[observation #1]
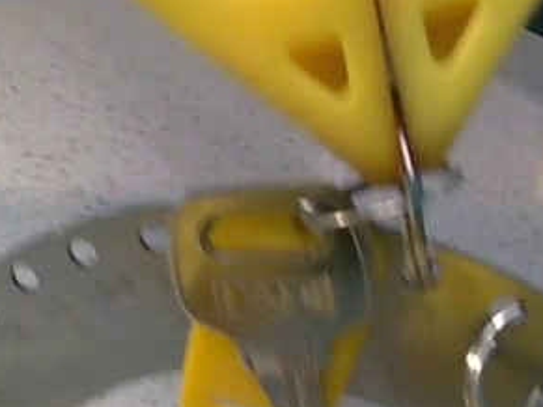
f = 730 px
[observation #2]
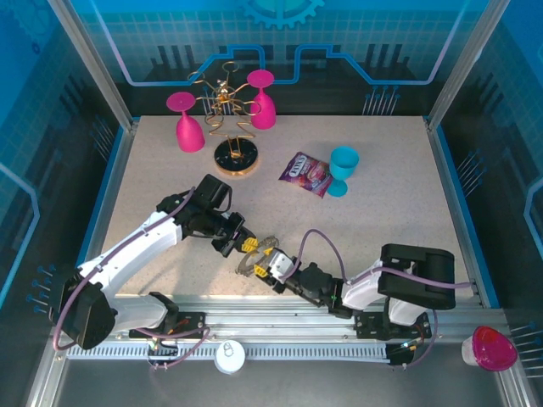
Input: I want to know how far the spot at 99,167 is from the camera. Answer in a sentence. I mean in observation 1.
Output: Its depth is about 14.2 inches.
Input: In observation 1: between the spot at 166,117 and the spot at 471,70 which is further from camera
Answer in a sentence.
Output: It's the spot at 166,117.
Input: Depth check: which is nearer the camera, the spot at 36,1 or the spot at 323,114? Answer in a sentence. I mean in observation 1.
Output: That would be the spot at 323,114.
